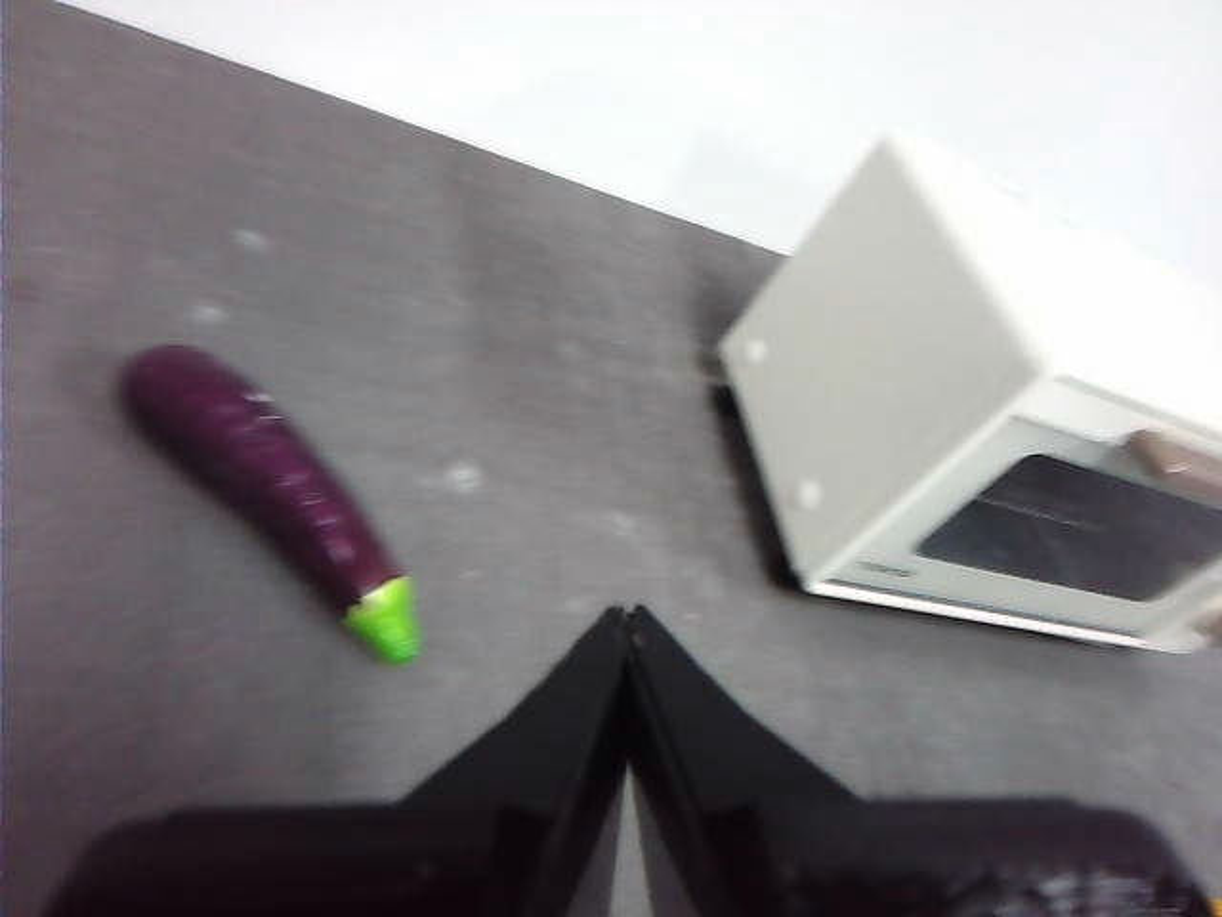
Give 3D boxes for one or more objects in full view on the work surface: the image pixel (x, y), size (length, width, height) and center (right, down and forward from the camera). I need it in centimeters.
- purple eggplant: [224, 430]; [16.4, 3.0, 4.0]; [-13.6, 1.7, 36.1] cm

